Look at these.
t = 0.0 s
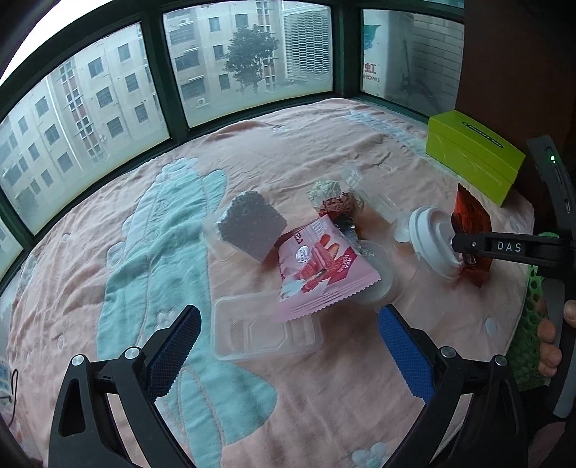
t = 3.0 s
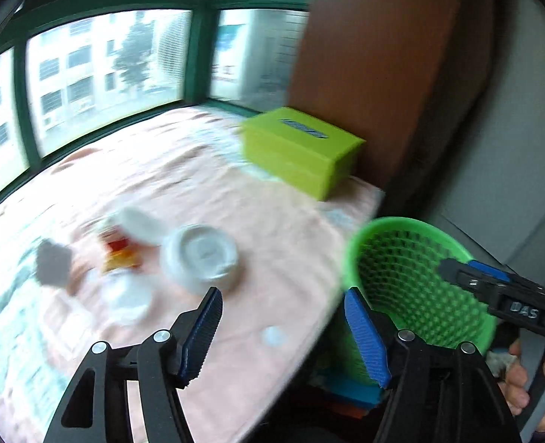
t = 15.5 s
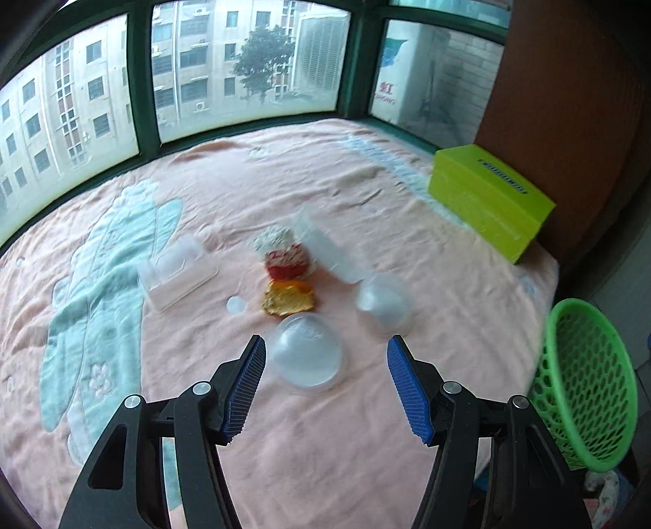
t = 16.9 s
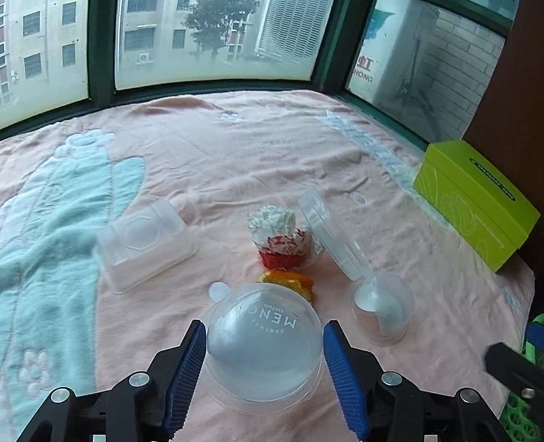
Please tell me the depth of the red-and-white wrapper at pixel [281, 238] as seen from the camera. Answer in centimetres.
21.4 cm.
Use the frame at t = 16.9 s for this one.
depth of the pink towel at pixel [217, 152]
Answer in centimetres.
37.7 cm.
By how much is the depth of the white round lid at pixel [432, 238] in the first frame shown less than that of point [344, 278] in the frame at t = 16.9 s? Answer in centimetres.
6.7 cm.
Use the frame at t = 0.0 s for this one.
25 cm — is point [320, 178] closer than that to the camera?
Nope.
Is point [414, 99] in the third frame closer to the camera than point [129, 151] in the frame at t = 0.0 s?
Nope.
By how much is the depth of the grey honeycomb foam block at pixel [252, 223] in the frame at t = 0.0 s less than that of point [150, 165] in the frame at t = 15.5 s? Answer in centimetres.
18.2 cm.
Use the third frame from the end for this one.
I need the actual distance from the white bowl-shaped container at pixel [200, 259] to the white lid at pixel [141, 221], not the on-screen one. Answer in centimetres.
10.8 cm.
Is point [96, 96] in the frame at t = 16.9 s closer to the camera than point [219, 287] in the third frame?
Nope.
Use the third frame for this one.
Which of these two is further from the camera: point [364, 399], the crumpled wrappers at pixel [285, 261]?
The crumpled wrappers at pixel [285, 261].
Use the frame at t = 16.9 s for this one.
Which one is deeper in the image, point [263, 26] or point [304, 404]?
Point [263, 26].
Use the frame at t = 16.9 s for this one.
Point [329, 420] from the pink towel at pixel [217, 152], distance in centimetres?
34.3 cm.
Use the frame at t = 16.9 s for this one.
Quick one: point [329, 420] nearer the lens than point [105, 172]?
Yep.
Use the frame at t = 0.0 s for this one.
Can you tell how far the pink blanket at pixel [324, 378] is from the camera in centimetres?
15.8 cm.
